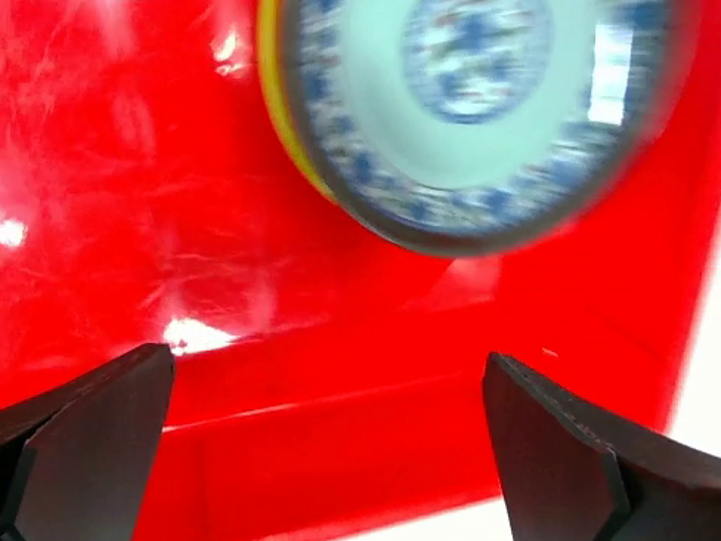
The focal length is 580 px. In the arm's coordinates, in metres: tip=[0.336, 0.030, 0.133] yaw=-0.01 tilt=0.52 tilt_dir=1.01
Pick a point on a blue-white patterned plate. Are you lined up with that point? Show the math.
Blue-white patterned plate: pixel (473, 77)
Spot straight below the gripper: (258, 225)
Gap right in the image ≈ 0.076 m
Gap up in the image ≈ 0.061 m
Image right, in the arm's axes = (cos(yaw), sin(yaw)) = (cos(-0.01), sin(-0.01)) = (1.000, -0.010)
Image up, in the arm's axes = (-sin(yaw), cos(yaw)) = (0.010, 1.000)
Move = gap right × image right + gap up × image up = 0.076 × (1.000, -0.010) + 0.061 × (0.010, 1.000) = (0.077, 0.060) m
Goal = tip + move = (0.336, 0.030) + (0.077, 0.060) = (0.413, 0.090) m
Distance to move = √(0.077² + 0.060²) = 0.098 m
Lined up (within 0.02 m)? 0.098 ≥ 0.02, so no
